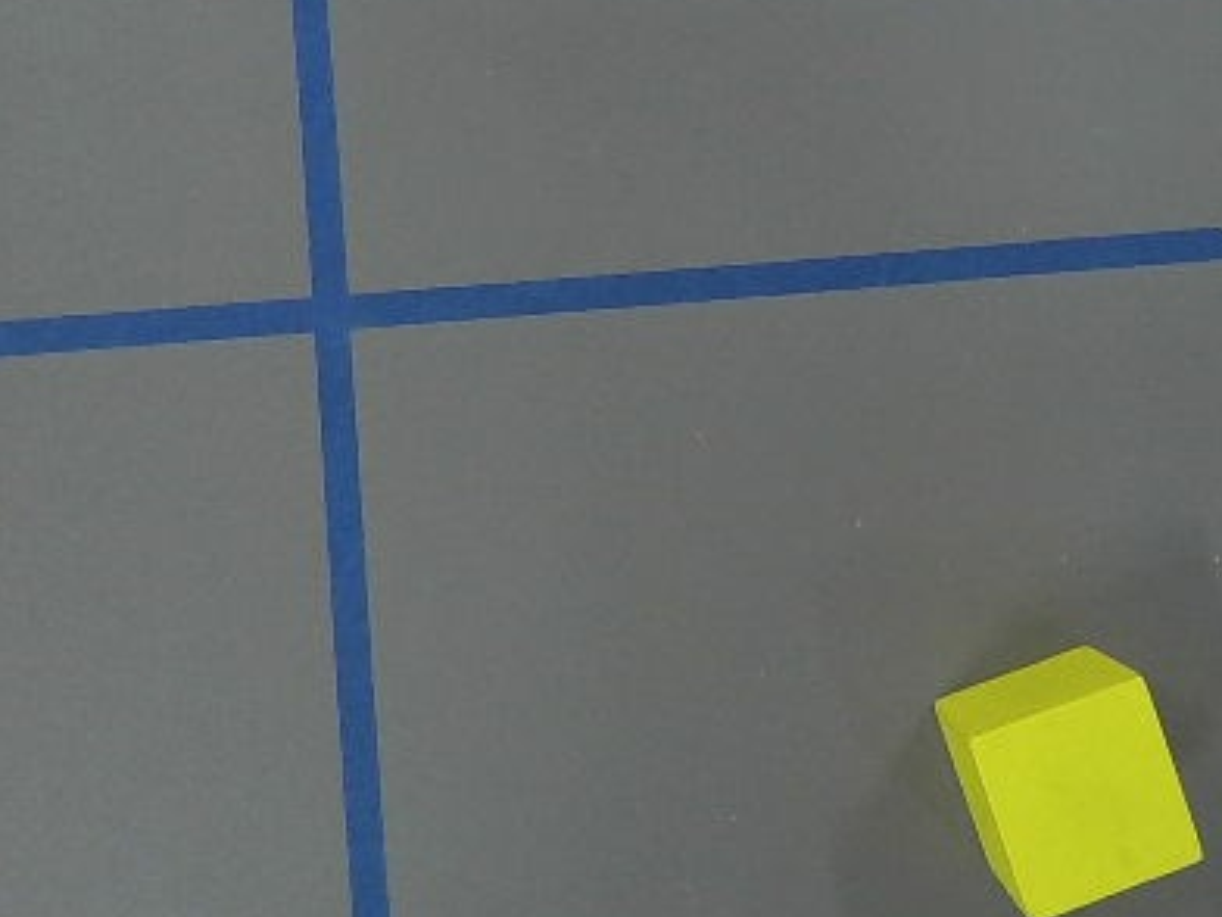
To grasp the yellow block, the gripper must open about 2.1 in.
